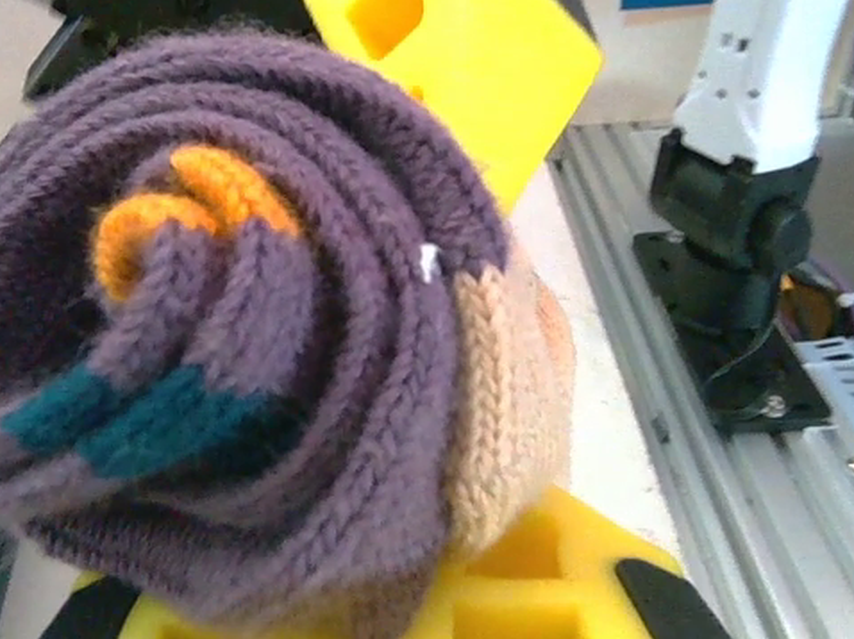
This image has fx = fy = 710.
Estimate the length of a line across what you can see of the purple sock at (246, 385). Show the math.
True size ≈ 4.7 cm
Endpoints: (152, 594), (384, 80)
Size in pixels = √((384 − 152)² + (594 − 80)²) = 564 px
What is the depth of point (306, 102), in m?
0.06
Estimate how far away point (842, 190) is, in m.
0.62
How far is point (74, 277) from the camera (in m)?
0.06
